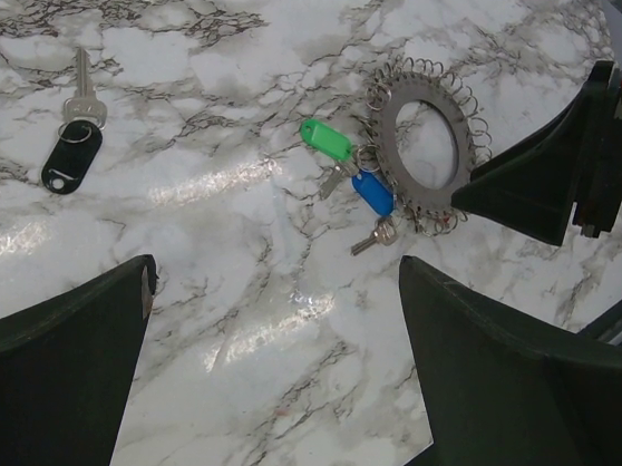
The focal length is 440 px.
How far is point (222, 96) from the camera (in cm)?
32.0
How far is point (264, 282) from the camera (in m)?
0.32
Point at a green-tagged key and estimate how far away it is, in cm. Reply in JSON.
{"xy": [317, 134], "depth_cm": 35.1}
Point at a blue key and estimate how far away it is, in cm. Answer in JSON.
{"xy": [366, 184], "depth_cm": 36.9}
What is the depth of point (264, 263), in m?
0.32
